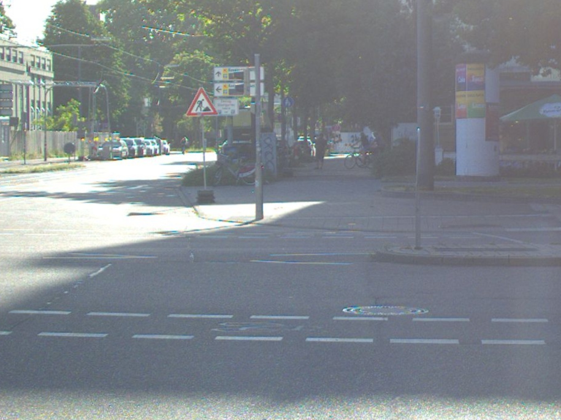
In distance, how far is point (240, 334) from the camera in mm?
16990

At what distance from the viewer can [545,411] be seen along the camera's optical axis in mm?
12359

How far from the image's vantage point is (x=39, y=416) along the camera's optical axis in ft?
39.2

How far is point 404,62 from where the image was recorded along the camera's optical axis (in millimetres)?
72589

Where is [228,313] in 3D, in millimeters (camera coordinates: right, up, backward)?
(-454, -906, -18609)

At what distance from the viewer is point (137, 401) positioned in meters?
12.7

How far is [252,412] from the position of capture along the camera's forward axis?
1215cm

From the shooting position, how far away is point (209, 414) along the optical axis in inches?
474

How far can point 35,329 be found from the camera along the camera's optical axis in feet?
56.1

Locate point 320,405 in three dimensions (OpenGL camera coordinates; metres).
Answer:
(0.24, -1.16, -12.54)

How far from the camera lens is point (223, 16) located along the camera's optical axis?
3152 inches

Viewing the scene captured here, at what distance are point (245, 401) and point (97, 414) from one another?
40.9 inches

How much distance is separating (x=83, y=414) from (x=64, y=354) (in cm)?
307

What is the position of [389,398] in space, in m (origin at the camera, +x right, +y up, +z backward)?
(0.67, -1.15, -12.91)
